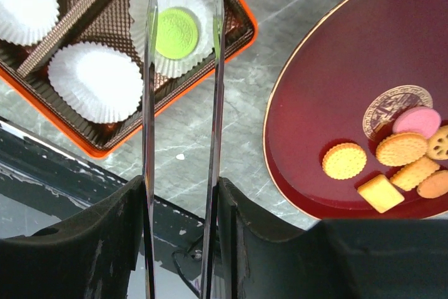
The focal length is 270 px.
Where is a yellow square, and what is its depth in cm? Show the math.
Position in the image: (378, 192)
Edge pixels: (370, 204), (391, 184)
Apparent size = √((391 − 370)² + (204 − 184)²) = 29 px
Physical size ≈ 3.5 cm
Distance = focal length × physical size / apparent size = 270 × 3.5 / 29 = 32.6 cm
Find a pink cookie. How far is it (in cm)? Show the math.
Position in the image: (420, 120)
Edge pixels: (415, 132), (419, 106)
Apparent size = √((419 − 415)² + (132 − 106)²) = 26 px
Physical size ≈ 2.9 cm
Distance = focal length × physical size / apparent size = 270 × 2.9 / 26 = 30.1 cm
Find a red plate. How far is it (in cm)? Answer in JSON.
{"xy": [369, 66], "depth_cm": 27.3}
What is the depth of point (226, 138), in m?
0.33
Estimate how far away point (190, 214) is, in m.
0.39
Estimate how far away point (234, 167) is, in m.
0.35
